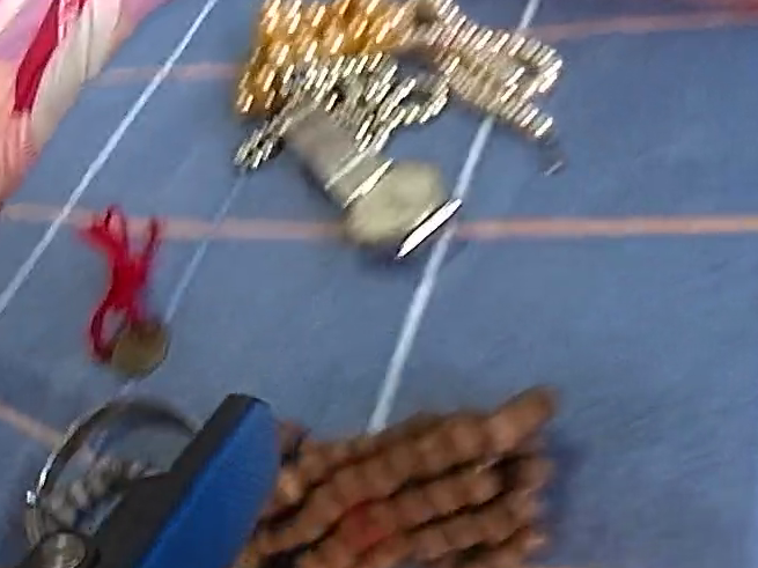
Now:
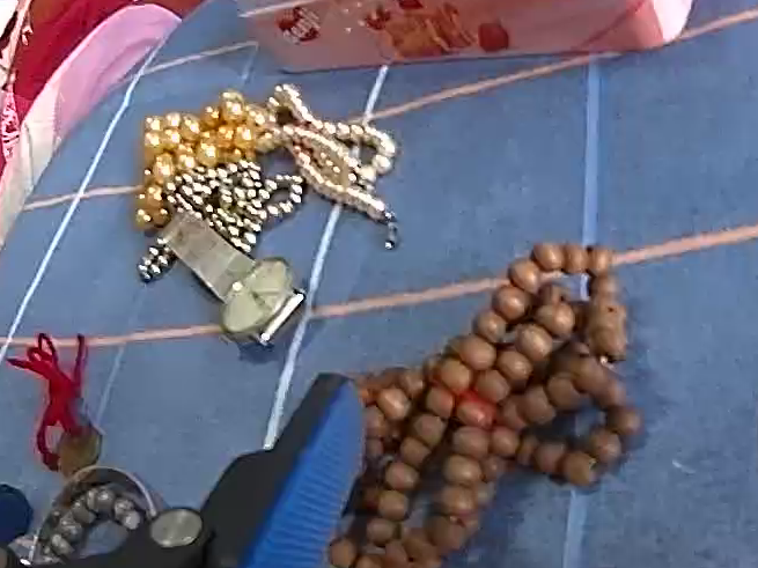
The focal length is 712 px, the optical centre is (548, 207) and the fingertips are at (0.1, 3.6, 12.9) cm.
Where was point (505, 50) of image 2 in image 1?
out of view
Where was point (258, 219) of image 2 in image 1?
[387, 122]
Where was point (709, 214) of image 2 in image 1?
out of view
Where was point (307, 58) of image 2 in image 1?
out of view
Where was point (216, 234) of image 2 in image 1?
[337, 131]
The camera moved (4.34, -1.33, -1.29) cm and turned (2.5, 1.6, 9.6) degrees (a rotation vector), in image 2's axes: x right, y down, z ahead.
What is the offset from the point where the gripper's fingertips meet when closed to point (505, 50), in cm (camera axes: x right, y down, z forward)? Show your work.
In image 1: out of view, so can't triangulate
Depth ≈ 25.8 cm
Right of the camera = (x - centre x) * depth / focal length = (505 - 548) * 25.8 / 712 = -1.6 cm
Down from the camera = (y - centre y) * depth / focal length = (50 - 207) * 25.8 / 712 = -5.7 cm
From the fingertips = (right, down, depth) - fingertips = (-1.6, -5.7, 25.8) - (0.1, 3.6, 12.9) = (-1.7, -9.3, 12.9) cm
Between the fingers? no
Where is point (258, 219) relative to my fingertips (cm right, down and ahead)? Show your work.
In image 1: (387, 122)
Lens distortion: too large to triangulate
Depth ≈ 24.6 cm
Right of the camera ≈ -10.7 cm
Down from the camera ≈ 0.4 cm
From the fingertips = (right, down, depth) - fingertips = (-10.7, 0.4, 24.6) - (0.1, 3.6, 12.9) = (-10.8, -3.2, 11.7) cm
Between the fingers? no
